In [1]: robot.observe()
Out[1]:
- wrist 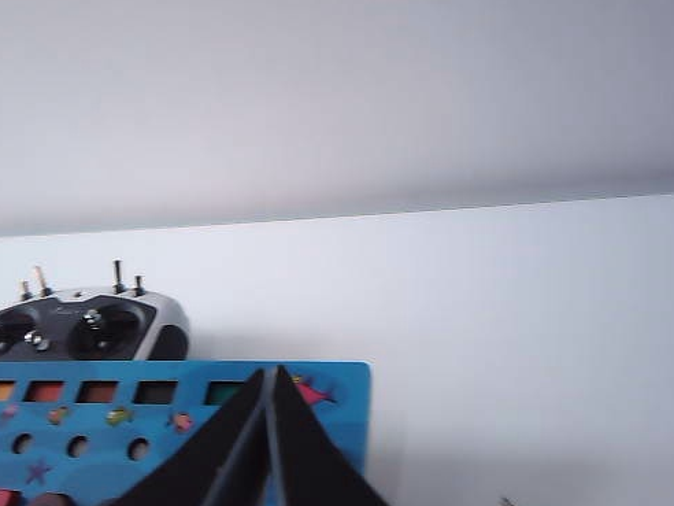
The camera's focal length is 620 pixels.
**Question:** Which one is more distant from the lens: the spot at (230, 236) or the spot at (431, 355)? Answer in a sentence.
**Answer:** The spot at (230, 236) is deeper.

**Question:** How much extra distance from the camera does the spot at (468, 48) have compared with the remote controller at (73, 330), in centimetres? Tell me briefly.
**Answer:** 8.0 cm.

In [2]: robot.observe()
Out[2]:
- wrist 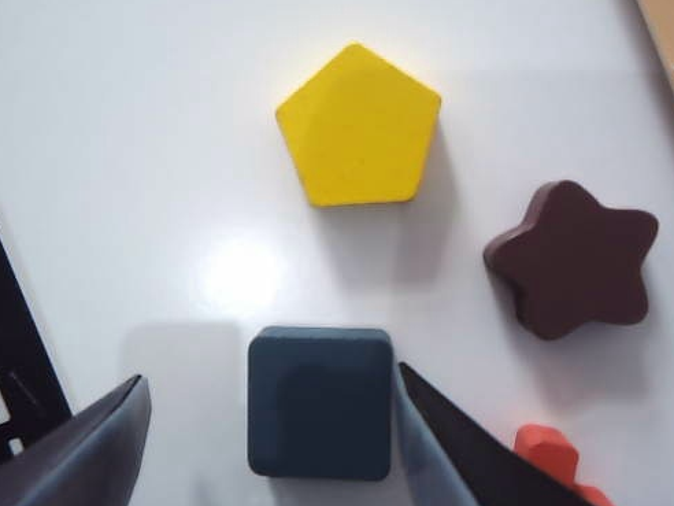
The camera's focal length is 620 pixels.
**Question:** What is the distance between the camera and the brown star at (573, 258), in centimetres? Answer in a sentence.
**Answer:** The camera is 13.4 cm from the brown star at (573, 258).

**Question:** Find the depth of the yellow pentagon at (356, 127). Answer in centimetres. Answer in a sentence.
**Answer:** I'd estimate 13.5 cm.

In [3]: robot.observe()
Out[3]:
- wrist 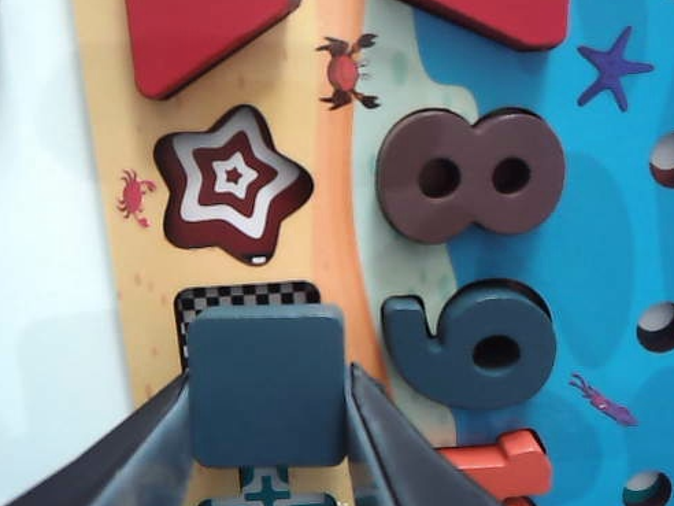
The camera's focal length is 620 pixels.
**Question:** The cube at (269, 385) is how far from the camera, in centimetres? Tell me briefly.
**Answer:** Depth: 12.5 cm.

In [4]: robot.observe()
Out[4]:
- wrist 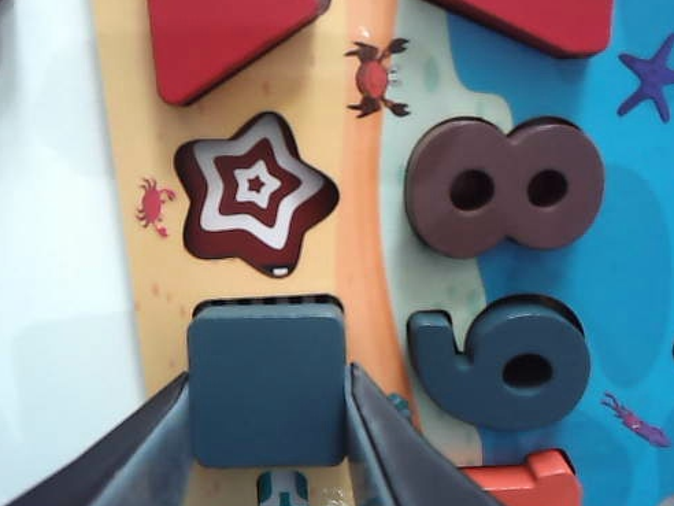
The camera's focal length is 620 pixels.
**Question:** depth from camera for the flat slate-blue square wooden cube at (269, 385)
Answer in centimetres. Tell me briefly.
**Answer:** Roughly 12.4 cm from the viewpoint.

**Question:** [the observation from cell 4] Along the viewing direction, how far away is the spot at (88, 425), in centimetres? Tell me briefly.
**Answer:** Roughly 14.2 cm.

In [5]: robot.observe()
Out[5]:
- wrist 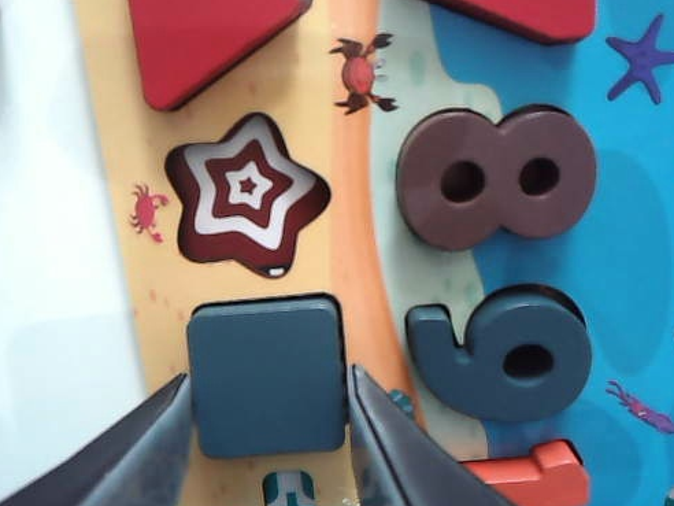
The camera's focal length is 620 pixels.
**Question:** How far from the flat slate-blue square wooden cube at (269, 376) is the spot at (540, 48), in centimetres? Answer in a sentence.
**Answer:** That's roughly 8.4 cm.

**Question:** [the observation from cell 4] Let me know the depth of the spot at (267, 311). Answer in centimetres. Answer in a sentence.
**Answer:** It's roughly 12.5 cm from the lens.

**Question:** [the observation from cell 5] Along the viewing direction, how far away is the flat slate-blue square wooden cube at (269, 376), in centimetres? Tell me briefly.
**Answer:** Somewhere near 12.4 cm.

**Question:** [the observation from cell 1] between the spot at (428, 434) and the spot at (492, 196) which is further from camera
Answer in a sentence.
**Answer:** The spot at (492, 196) is farther.

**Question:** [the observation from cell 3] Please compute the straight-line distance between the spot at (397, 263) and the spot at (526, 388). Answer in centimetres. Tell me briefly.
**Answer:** ~4.1 cm

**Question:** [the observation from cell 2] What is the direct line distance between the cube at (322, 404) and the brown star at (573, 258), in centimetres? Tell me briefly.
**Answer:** About 6.2 cm.

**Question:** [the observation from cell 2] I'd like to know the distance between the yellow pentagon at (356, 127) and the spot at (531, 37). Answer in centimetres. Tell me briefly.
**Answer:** 4.4 cm

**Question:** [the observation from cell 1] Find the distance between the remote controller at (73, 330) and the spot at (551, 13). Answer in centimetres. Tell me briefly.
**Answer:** About 41.2 cm, straight-line.

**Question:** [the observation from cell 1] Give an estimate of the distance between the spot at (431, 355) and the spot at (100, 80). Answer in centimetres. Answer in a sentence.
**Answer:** They're about 40.1 cm apart.

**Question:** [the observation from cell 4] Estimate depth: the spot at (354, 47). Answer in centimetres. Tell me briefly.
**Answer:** Roughly 12.7 cm from the viewpoint.

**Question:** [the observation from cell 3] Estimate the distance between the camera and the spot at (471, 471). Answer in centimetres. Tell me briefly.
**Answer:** Around 14.9 cm.

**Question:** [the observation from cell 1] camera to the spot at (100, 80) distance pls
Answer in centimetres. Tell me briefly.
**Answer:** Somewhere near 58.1 cm.

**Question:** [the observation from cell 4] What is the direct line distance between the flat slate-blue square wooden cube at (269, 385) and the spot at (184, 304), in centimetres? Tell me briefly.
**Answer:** Just about 2.9 cm.

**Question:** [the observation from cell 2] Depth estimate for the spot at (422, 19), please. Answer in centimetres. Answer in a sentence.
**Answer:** It's roughly 14.5 cm from the lens.

